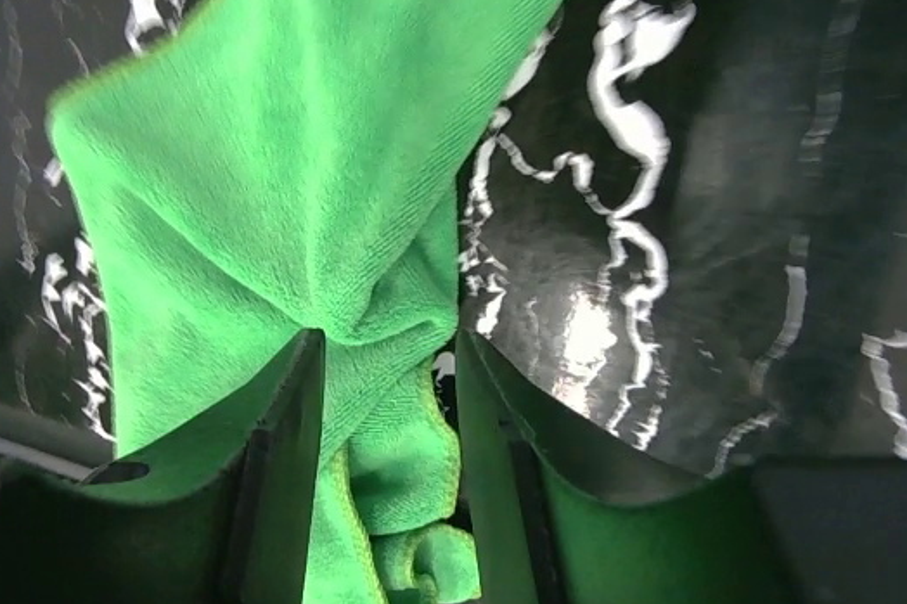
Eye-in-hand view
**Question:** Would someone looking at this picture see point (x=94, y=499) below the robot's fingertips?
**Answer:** Yes

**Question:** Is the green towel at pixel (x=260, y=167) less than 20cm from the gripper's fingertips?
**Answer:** Yes

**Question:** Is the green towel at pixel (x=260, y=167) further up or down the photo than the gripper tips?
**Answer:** Up

